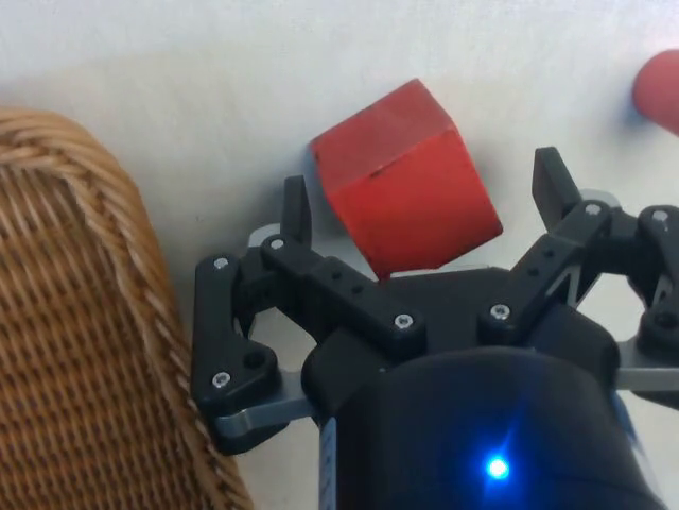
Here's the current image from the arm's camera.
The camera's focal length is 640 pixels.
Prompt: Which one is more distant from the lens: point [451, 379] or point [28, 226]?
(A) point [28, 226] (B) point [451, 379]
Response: A

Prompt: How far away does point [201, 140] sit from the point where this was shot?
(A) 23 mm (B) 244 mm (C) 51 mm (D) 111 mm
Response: B

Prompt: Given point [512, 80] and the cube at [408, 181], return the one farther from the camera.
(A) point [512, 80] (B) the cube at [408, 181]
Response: A

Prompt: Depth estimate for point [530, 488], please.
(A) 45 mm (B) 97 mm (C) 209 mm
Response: B

